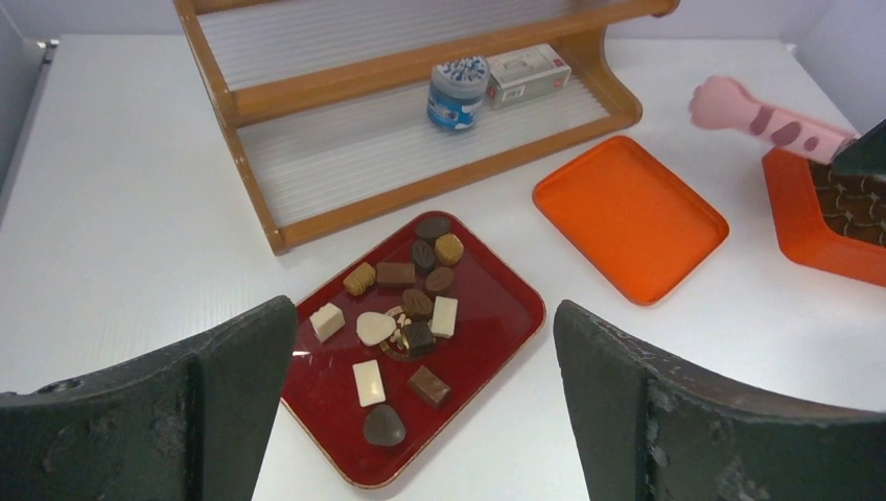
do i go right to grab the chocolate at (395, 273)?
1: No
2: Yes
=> 1
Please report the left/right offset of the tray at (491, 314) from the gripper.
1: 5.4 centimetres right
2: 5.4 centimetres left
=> 1
